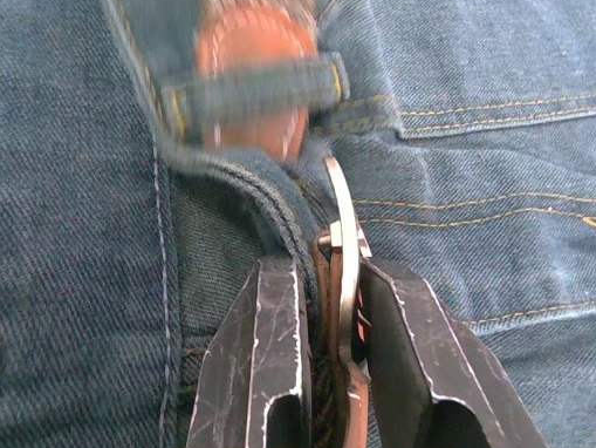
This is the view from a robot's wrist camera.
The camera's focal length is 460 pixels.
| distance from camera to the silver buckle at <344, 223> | 0.09 m |
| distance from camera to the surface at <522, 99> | 0.17 m |
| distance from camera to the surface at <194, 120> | 0.10 m |
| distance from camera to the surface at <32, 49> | 0.11 m |
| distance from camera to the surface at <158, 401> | 0.09 m |
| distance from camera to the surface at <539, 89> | 0.18 m |
